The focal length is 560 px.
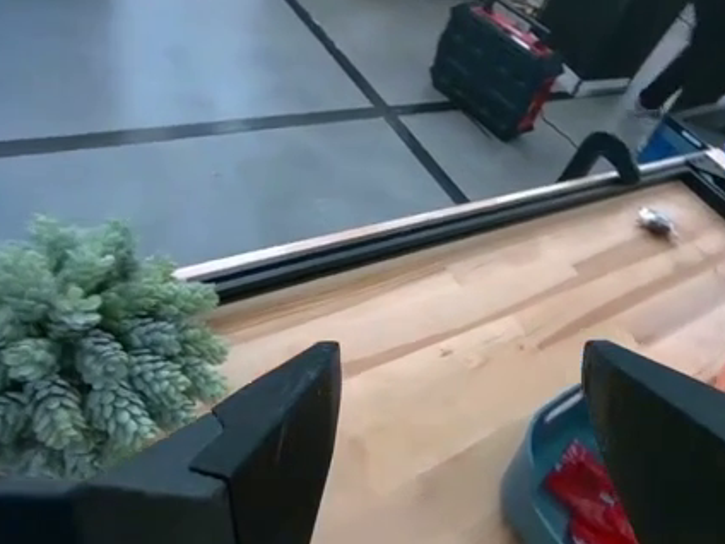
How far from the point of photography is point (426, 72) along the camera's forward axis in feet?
9.011

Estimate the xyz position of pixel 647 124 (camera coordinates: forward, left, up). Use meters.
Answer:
(3.013, -1.635, 0.850)

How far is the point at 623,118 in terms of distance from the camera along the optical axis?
2974 mm

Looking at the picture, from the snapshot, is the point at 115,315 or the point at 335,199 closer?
the point at 115,315

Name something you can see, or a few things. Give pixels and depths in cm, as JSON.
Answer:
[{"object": "fuzzy green plant", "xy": [40, 344], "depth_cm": 25.4}]

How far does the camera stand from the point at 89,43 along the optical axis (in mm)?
2190

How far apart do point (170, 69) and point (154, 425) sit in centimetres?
220.5

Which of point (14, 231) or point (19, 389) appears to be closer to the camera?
point (19, 389)

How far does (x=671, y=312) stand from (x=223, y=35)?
94.16 inches

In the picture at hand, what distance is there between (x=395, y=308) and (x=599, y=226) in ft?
1.013

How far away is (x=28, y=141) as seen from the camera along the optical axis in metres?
1.770

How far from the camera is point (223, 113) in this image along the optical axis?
6.881 feet

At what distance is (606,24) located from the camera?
2876mm

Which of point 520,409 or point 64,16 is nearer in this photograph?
point 520,409

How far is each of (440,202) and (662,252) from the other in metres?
1.431

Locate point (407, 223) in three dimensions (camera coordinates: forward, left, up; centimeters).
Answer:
(53.9, -4.6, 4.7)

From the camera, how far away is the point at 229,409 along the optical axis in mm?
76

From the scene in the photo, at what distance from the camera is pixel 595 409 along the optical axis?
0.096 meters
